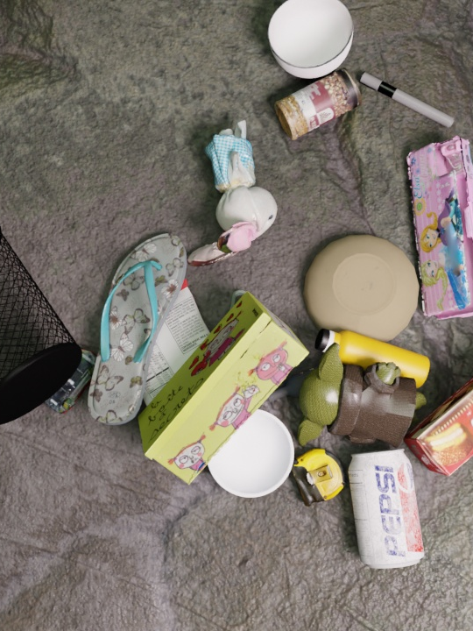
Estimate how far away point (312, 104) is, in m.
1.058
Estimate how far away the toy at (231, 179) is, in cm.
107.0
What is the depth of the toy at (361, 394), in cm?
99.3
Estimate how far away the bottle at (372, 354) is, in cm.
101.9
